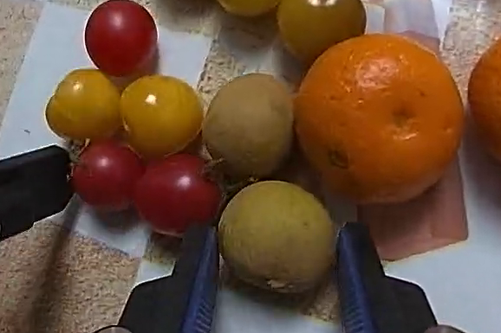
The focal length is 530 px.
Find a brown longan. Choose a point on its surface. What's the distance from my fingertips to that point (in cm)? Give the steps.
Where the fingertips would meet: at (279, 253), depth ≈ 12.9 cm
Brown longan: at (277, 236), depth ≈ 11.4 cm
Ahead = object depth - fingertip depth = 11.4 - 12.9 = -1.5 cm
Right of the fingertips ≈ 0.0 cm
Down from the fingertips ≈ -0.8 cm
Total distance = √(ahead² + right² + down²) = √((-1.5)² + 0.0² + (-0.8)²) = 1.7 cm
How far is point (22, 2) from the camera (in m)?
0.174
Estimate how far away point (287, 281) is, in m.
0.118
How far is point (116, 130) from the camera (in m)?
0.146
